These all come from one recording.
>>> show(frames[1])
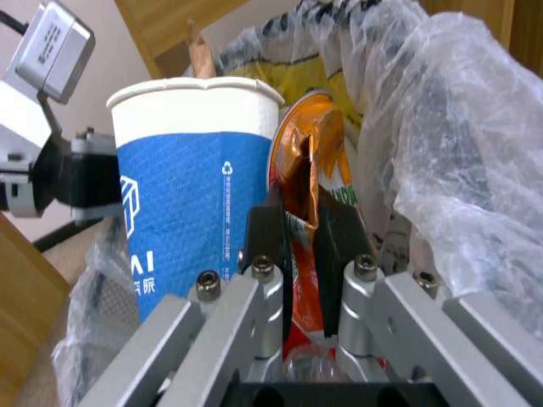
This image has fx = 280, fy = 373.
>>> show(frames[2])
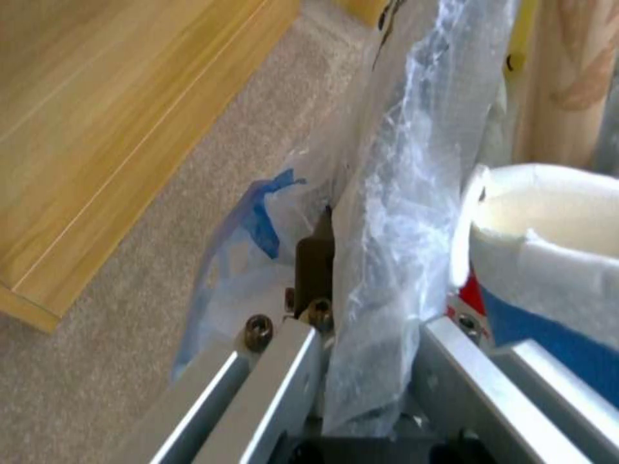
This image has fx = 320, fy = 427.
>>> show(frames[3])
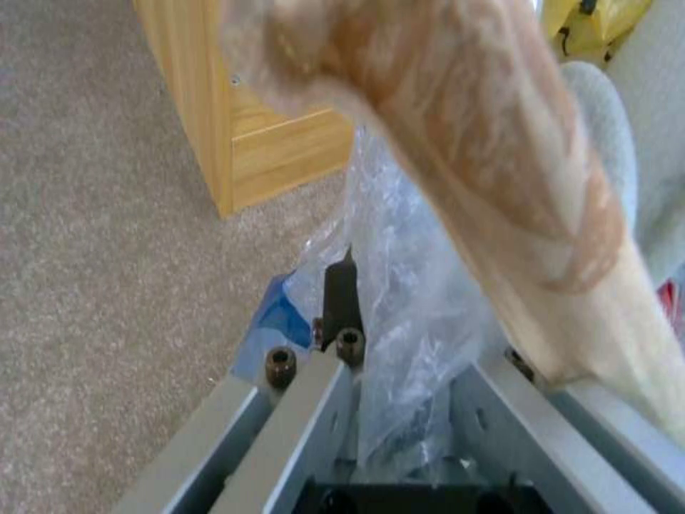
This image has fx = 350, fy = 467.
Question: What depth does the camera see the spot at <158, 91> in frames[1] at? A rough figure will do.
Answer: 12cm

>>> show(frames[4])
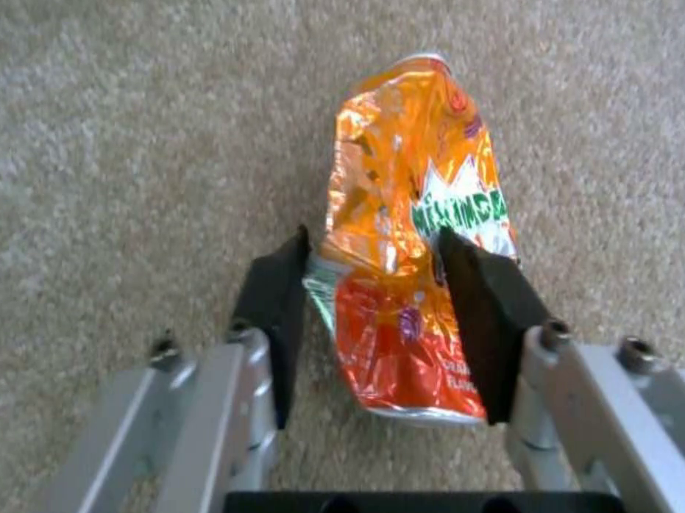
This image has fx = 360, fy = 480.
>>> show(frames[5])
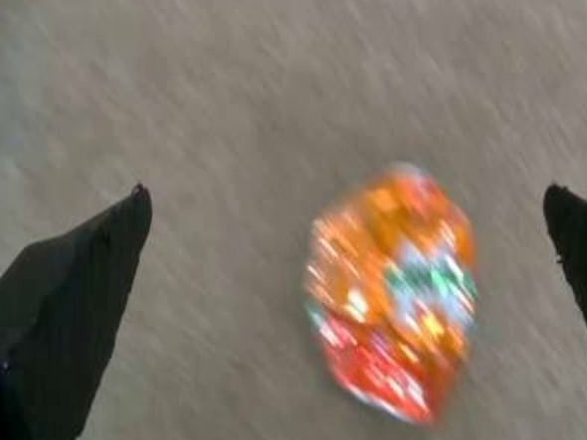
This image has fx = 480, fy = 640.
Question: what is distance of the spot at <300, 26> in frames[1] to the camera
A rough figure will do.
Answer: 15cm

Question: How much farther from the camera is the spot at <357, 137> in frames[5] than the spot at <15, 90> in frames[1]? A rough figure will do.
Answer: 14cm

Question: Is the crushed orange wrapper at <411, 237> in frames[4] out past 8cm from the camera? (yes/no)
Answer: yes

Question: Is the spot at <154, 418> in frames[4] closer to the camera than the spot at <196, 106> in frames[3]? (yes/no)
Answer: yes

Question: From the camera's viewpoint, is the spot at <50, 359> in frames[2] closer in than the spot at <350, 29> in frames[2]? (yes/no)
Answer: yes

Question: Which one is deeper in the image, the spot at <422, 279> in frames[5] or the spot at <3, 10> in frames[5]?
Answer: the spot at <3, 10> in frames[5]

